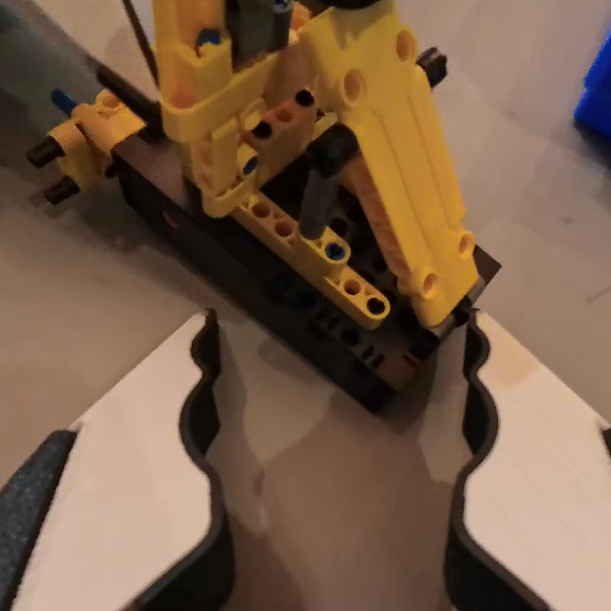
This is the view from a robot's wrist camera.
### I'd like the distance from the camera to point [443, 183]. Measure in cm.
Looks like 12.2 cm.

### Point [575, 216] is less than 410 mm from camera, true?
Yes

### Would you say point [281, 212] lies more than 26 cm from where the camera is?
No

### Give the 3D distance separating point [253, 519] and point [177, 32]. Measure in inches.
It's about 4.4 in.

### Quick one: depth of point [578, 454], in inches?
Point [578, 454] sits about 3.1 in away.

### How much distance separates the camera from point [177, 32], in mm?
I'd estimate 93 mm.

